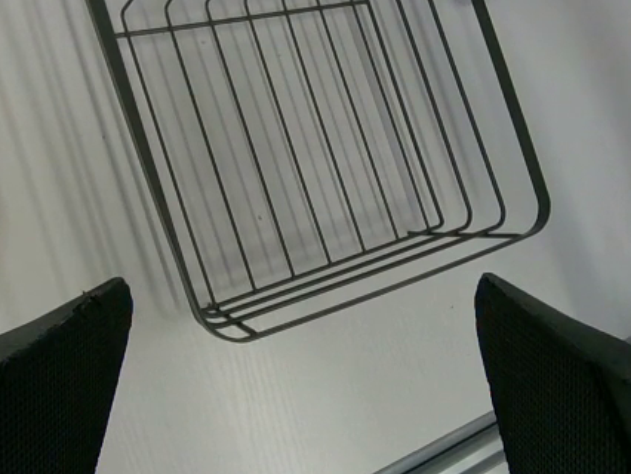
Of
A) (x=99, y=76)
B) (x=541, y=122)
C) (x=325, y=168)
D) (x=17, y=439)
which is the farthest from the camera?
(x=541, y=122)

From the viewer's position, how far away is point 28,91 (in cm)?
37.1

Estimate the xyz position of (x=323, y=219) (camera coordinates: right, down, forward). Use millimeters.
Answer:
(6, -13, 441)

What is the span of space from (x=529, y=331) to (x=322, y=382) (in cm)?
32.8

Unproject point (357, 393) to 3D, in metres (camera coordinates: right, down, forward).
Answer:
(0.031, 0.116, 0.439)

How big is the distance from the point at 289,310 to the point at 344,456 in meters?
0.114

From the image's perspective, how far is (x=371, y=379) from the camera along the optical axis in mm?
445

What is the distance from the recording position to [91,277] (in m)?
0.373

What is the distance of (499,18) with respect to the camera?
54.9cm

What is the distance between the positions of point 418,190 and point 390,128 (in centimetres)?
5.6

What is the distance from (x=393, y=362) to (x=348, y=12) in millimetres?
286

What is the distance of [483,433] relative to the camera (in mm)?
481

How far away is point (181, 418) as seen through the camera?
0.384m

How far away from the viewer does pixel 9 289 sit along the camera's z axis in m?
0.353

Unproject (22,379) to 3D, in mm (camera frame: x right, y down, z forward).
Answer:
(-47, 23, 93)

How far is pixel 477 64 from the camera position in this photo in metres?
0.529

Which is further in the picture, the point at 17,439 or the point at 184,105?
the point at 184,105

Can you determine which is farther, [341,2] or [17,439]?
[341,2]

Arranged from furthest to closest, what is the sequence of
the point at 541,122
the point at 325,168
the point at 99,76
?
the point at 541,122
the point at 325,168
the point at 99,76

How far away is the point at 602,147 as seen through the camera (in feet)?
1.907

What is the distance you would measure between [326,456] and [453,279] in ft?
0.575

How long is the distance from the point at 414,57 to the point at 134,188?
0.267m

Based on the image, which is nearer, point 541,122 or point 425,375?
point 425,375
